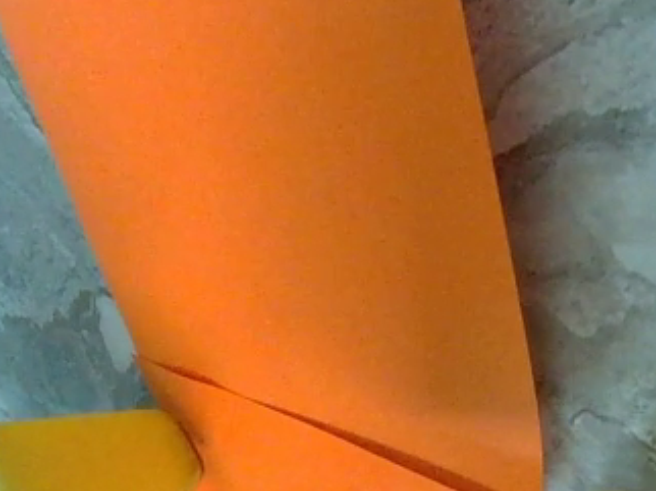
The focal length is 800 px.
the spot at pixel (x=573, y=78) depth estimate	75 mm.
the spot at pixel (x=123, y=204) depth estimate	144 mm.
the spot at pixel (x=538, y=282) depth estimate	87 mm.
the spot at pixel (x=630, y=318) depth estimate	80 mm.
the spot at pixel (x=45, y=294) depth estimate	198 mm.
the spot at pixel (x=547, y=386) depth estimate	92 mm.
